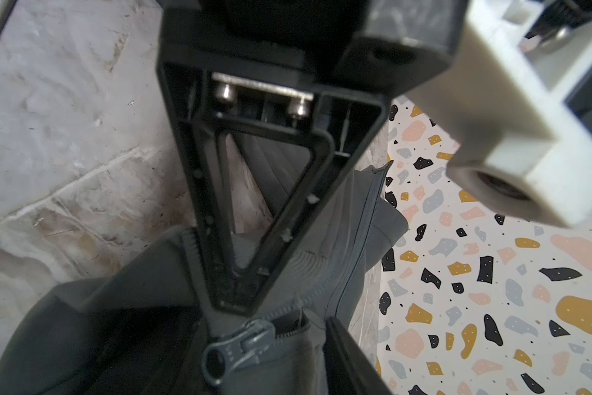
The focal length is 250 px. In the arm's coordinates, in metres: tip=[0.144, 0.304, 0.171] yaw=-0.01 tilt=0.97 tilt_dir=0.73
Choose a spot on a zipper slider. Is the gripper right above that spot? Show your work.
Zipper slider: at (243, 344)
Where the gripper would land: (263, 331)
Error right in the picture ≈ -0.009 m
Error up in the picture ≈ -0.002 m
Picture right, in the arm's axes = (cos(yaw), sin(yaw)) = (cos(-0.01), sin(-0.01)) = (1.000, -0.010)
Picture up, in the arm's axes = (-sin(yaw), cos(yaw)) = (0.010, 1.000)
Move = error right × picture right + error up × picture up = -0.009 × (1.000, -0.010) + (-0.002) × (0.010, 1.000) = (-0.009, -0.002) m
Goal = tip + move = (0.144, 0.304) + (-0.009, -0.002) = (0.135, 0.302) m
Length of the move = √((-0.009)² + (-0.002)²) = 0.009 m
Lined up (within 0.02 m)? 0.009 < 0.02, so yes
